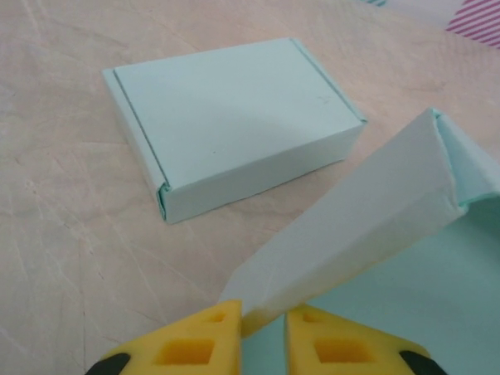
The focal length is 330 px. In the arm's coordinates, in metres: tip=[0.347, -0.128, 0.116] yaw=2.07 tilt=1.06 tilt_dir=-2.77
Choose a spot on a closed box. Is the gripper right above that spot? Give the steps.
Closed box: pixel (231, 129)
Spot straight below the gripper: (263, 319)
Gap right in the picture ≈ -0.007 m
Gap up in the picture ≈ 0.127 m
Picture right, in the arm's axes = (cos(yaw), sin(yaw)) = (cos(2.07), sin(2.07)) = (-0.479, 0.878)
Picture up, in the arm's axes = (-sin(yaw), cos(yaw)) = (-0.878, -0.479)
Move = gap right × picture right + gap up × picture up = -0.007 × (-0.479, 0.878) + 0.127 × (-0.878, -0.479) = (-0.108, -0.067) m
Goal = tip + move = (0.347, -0.128) + (-0.108, -0.067) = (0.239, -0.195) m
Length of the move = √((-0.108)² + (-0.067)²) = 0.127 m
Lined up (within 0.02 m)? 0.127 ≥ 0.02, so no
